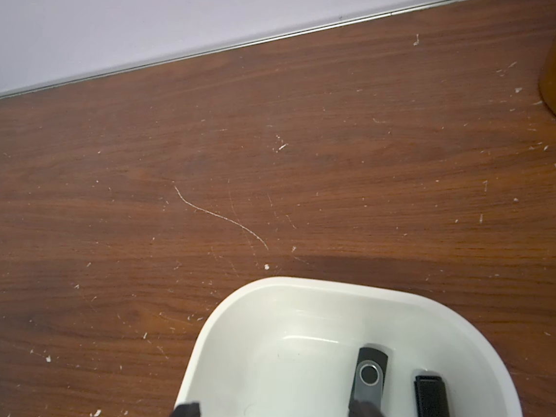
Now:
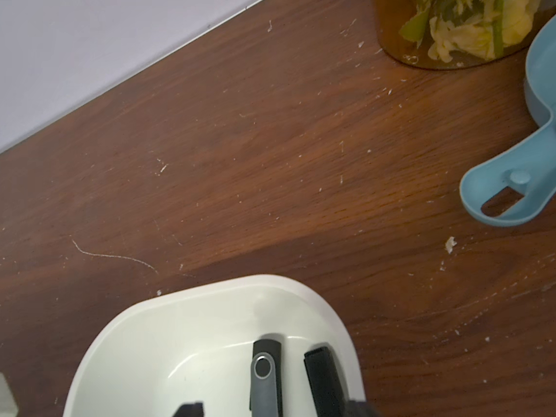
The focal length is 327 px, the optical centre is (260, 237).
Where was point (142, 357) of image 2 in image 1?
[260, 326]
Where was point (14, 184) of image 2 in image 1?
[113, 112]
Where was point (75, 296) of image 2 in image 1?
[170, 241]
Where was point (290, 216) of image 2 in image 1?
[419, 237]
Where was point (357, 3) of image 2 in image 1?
[519, 47]
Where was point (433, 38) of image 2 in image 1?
out of view
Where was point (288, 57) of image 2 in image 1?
[434, 78]
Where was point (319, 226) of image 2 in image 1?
[451, 257]
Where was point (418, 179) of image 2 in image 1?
out of view
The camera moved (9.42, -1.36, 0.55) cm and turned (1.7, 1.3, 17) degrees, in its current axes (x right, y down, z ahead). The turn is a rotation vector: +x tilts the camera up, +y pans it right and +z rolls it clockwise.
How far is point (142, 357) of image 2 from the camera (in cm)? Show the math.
In image 1: (260, 326)
Lens distortion: small, but non-square pixels can throw off triangulation
Depth ~ 22.4 cm
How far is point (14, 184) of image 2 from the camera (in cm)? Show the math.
In image 1: (113, 112)
Lens distortion: small, but non-square pixels can throw off triangulation
Depth ~ 49.0 cm
